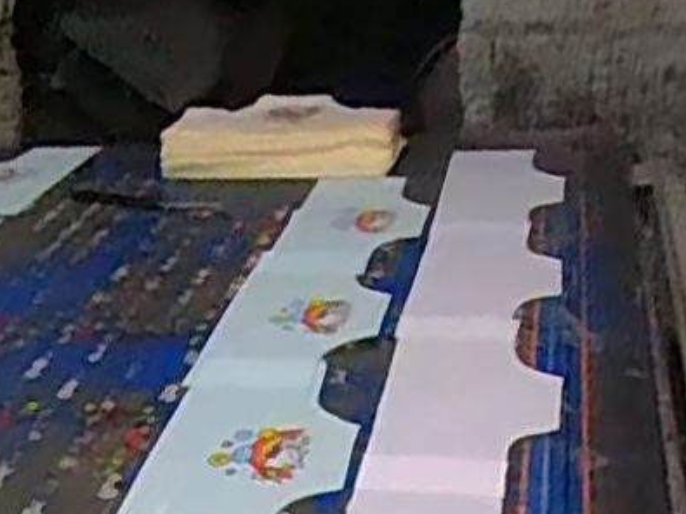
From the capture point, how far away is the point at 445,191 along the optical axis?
4.838ft

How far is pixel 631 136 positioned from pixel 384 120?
1.975 feet

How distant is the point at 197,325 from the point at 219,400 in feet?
0.542

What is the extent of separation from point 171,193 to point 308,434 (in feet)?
2.206

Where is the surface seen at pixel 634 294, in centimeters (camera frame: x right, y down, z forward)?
(29.7, 3.9, 119.5)

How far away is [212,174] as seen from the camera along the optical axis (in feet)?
5.300

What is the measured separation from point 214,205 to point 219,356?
449mm

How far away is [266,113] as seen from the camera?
1615 millimetres

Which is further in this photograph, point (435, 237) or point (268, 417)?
point (435, 237)

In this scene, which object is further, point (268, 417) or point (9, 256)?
point (9, 256)

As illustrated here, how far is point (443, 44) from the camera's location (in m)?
2.290

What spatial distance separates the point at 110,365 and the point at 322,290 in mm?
242

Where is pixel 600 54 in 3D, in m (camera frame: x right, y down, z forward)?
(0.460, -0.362, 2.119)

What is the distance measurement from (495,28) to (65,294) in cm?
117.0

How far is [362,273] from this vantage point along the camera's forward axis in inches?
49.10

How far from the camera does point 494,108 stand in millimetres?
2310

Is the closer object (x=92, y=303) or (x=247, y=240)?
(x=92, y=303)

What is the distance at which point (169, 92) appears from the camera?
2836mm

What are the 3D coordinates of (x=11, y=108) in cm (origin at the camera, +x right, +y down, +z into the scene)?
(-73.2, -32.9, 251.9)

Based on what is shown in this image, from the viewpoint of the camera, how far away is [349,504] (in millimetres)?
859

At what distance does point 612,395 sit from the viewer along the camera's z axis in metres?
1.024

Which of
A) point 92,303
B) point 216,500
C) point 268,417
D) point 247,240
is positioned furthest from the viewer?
point 247,240

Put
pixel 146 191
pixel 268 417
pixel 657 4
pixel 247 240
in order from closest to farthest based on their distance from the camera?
pixel 268 417
pixel 247 240
pixel 146 191
pixel 657 4
